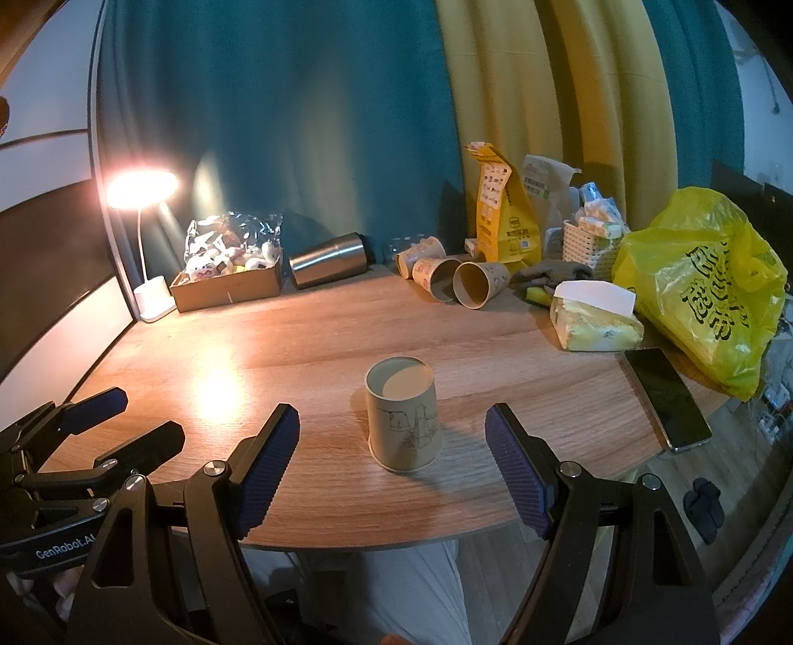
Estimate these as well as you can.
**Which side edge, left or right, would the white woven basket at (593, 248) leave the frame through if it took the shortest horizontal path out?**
right

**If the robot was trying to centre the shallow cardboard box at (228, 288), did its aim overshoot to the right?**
yes

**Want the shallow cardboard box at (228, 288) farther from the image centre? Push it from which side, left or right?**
right

